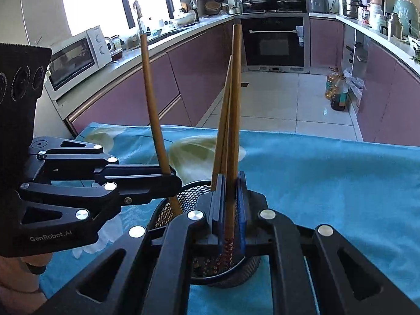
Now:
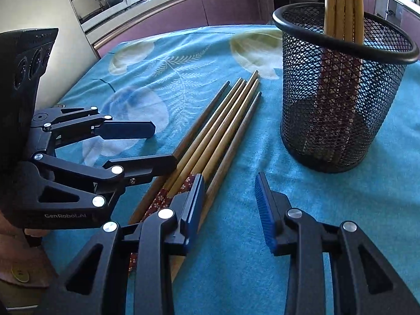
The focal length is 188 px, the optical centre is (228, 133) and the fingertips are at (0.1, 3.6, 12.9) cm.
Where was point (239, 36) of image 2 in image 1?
[175, 145]
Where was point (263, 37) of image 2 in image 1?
[195, 148]
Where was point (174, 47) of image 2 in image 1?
[128, 149]
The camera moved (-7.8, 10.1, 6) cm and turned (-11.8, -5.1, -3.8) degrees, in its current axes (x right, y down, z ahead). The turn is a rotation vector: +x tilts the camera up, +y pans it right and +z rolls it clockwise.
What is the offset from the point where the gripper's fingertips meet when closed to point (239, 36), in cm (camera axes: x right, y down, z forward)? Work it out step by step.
Match in image 1: (175, 145)
Lens distortion: too large to triangulate
Depth ≈ 26.2 cm
Right of the camera ≈ 1.7 cm
Down from the camera ≈ -15.0 cm
Offset = (right, down, depth) − fingertips = (1.7, -15.0, 26.2) − (0.1, 3.6, 12.9) = (1.6, -18.6, 13.3) cm
Between the fingers? no
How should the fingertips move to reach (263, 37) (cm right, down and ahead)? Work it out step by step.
Match in image 1: (195, 148)
Lens distortion: too large to triangulate
Depth ≈ 25.1 cm
Right of the camera ≈ 5.3 cm
Down from the camera ≈ -14.4 cm
Offset = (right, down, depth) − fingertips = (5.3, -14.4, 25.1) − (0.1, 3.6, 12.9) = (5.2, -18.0, 12.2) cm
Between the fingers? no
